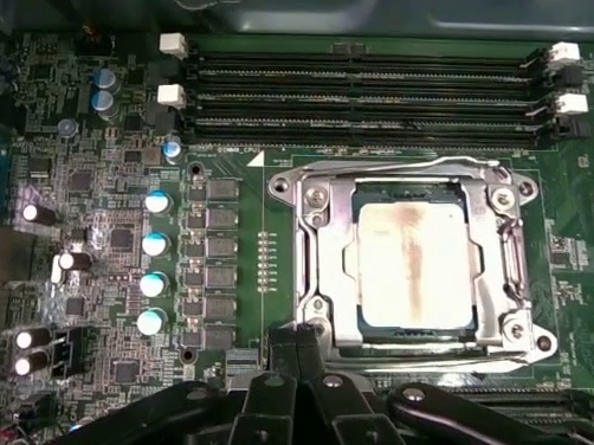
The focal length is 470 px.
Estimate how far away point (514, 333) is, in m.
0.16
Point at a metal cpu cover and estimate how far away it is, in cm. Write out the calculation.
Pixel: (411, 272)
Opposite edges: (295, 270), (526, 262)
Apparent span = sqrt((526 - 295)**2 + (270 - 262)**2) = 231 px
True span ~ 8.4 cm
Distance from the camera = focal length * true span / apparent span = 470 * 8.4 / 231 = 17.1 cm
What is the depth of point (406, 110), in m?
0.18
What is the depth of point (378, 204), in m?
0.17
